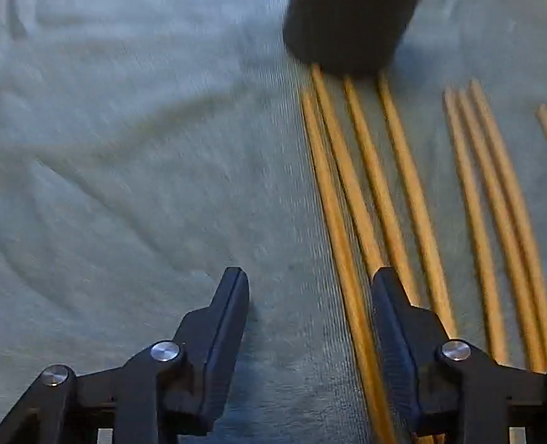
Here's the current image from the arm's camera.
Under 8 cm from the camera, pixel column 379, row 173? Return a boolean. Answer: False
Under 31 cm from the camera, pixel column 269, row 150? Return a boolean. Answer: True
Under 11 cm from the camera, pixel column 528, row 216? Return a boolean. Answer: False
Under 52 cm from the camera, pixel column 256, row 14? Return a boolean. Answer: True
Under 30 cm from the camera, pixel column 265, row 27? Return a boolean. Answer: True
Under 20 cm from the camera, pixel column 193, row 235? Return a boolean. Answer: True
